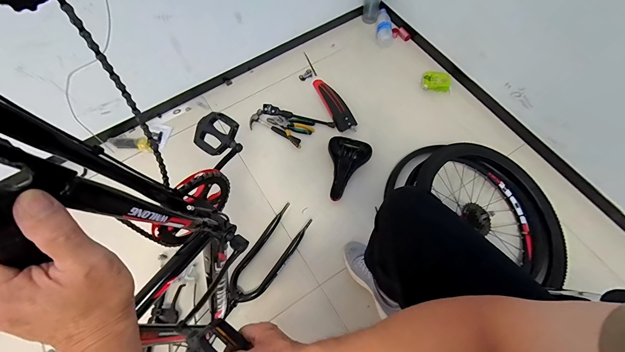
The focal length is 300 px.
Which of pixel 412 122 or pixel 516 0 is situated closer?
pixel 516 0

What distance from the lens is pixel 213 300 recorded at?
794 mm

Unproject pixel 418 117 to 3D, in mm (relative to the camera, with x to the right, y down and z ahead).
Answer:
(448, -249, 1246)

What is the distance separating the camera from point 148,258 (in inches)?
37.06

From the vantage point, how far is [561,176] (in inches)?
41.01

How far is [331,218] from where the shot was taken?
1016 mm

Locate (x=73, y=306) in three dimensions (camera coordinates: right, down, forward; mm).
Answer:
(-167, 91, 206)

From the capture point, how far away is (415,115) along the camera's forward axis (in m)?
1.25

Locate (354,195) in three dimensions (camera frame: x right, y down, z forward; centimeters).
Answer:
(14.6, 7.0, 103.3)

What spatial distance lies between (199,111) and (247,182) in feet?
1.32

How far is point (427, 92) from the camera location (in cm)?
123.3

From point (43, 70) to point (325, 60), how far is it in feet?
3.21

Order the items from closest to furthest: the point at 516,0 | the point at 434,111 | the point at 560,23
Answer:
the point at 560,23 → the point at 516,0 → the point at 434,111

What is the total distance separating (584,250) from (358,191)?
0.75 meters

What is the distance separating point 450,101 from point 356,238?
0.69m

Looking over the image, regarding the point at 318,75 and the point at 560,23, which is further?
the point at 318,75

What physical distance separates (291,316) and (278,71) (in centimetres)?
98.0

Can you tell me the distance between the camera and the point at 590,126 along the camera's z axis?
3.073ft

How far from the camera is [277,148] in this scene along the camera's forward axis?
1.12 metres

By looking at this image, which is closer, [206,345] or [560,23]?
[206,345]

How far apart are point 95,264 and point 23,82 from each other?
96.7 cm

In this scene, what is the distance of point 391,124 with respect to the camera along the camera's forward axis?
1.29m

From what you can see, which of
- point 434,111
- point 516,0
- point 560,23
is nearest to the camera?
point 560,23
